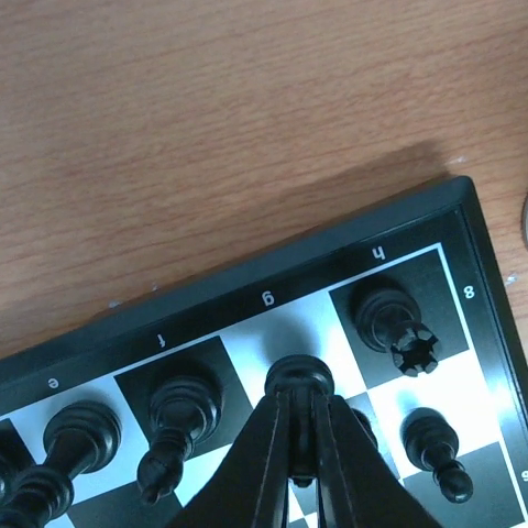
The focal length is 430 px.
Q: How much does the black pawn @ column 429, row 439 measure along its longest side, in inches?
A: 1.0 in or so.
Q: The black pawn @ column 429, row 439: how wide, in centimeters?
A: My estimate is 1.3 cm.
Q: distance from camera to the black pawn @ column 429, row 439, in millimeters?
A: It's about 120 mm away.
